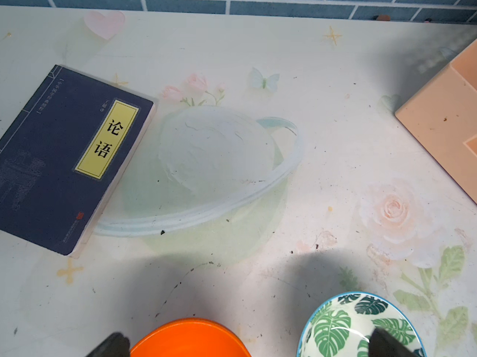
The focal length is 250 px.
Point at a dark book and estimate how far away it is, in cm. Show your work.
Location: (42, 184)
Edges: (13, 234), (95, 79)
Size in pixels = sqrt((95 - 13)^2 + (234 - 79)^2) = 175 px
Real size ≈ 18.0 cm
Distance from the camera = focal length * real size / size in pixels = 250 * 18.0 / 175 = 25.7 cm
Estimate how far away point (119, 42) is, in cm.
32.9
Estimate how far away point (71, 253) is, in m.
0.249
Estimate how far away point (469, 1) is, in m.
0.445
